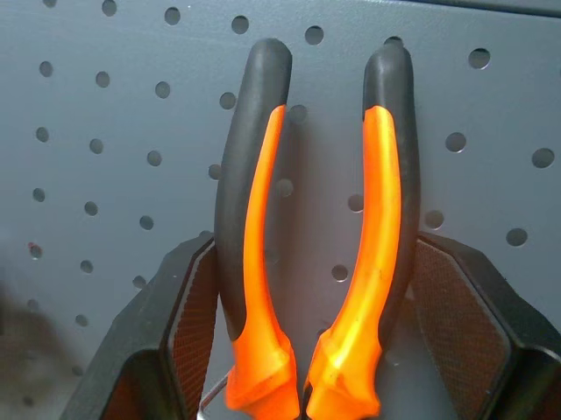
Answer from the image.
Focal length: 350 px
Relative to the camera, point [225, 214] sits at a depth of 8.2cm.
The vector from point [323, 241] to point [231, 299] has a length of 4.2cm.
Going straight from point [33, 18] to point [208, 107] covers 7.4cm.
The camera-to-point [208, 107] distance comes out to 11.7cm.
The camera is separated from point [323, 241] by 11.5cm.
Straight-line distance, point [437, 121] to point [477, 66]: 1.9cm.
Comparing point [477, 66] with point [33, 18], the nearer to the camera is point [477, 66].
